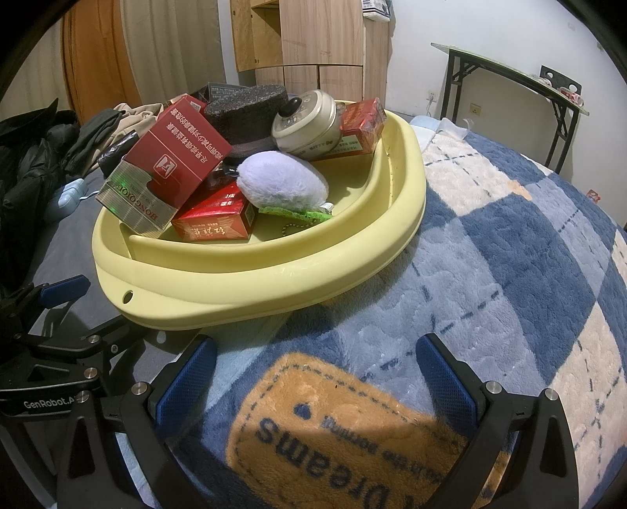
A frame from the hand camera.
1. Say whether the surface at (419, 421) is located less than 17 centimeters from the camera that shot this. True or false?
True
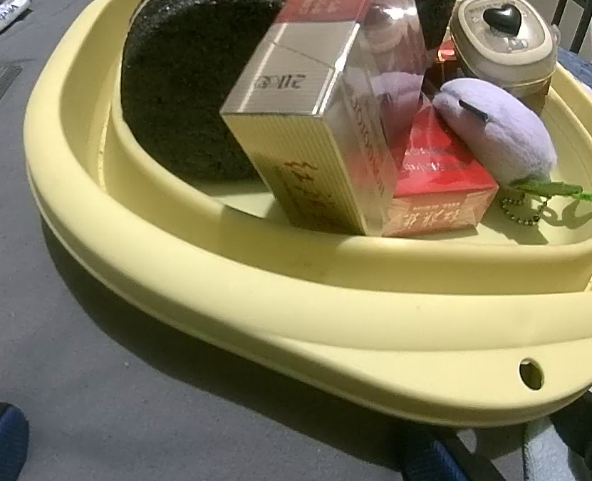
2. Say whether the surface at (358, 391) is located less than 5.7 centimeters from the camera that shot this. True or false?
False
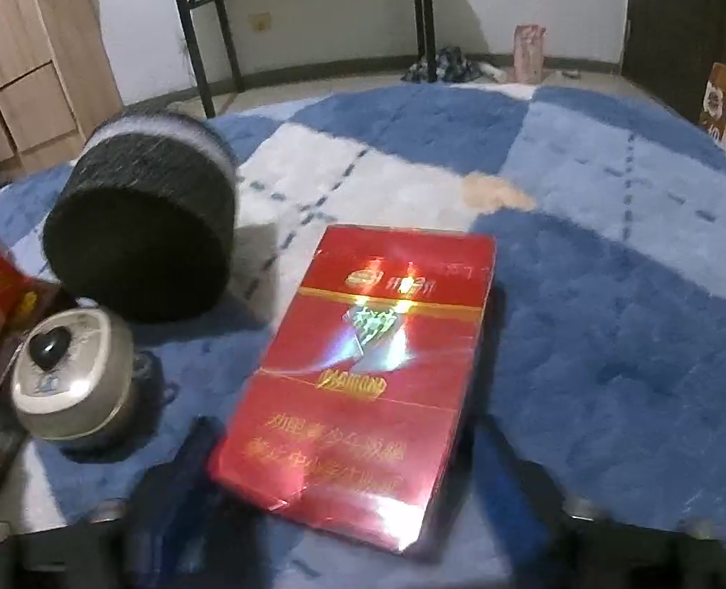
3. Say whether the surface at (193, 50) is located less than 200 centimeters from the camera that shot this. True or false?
True
